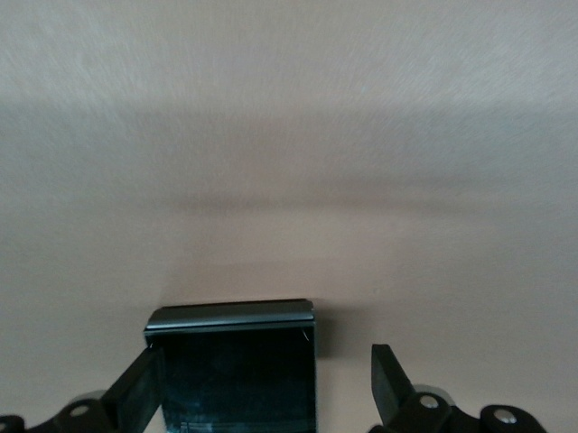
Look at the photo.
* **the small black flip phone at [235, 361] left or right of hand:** Left.
